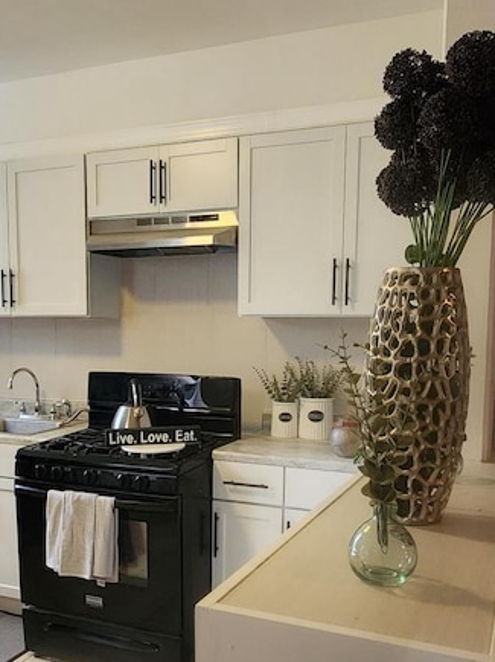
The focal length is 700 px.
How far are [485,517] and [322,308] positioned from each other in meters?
1.73

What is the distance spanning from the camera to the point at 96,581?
2741mm

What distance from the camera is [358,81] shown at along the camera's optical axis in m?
3.03

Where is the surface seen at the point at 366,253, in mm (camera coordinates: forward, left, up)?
(2947, -472, 298)

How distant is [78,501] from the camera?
2.73 metres

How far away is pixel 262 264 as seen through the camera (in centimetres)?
309

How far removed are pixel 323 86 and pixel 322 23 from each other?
24 cm

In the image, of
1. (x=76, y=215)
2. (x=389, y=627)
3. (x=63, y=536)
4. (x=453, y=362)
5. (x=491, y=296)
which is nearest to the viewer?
(x=389, y=627)

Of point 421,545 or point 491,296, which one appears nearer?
point 421,545

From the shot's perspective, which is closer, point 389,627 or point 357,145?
point 389,627

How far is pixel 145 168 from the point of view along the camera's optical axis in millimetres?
3260

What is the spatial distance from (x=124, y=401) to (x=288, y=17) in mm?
1837

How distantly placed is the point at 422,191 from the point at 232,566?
202 centimetres

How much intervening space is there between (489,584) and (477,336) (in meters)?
0.98

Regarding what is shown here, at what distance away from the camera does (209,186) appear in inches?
125

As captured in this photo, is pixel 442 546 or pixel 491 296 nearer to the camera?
pixel 442 546

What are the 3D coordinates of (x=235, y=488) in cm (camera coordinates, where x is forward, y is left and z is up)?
(285, 5, -66)

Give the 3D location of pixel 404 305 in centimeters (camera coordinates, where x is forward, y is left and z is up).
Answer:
(122, -26, 4)

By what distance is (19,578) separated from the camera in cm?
308

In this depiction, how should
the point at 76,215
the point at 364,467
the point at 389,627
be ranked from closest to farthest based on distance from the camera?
the point at 389,627 → the point at 364,467 → the point at 76,215

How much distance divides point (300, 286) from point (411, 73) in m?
1.78

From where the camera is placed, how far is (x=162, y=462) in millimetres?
2670

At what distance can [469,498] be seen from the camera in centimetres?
151
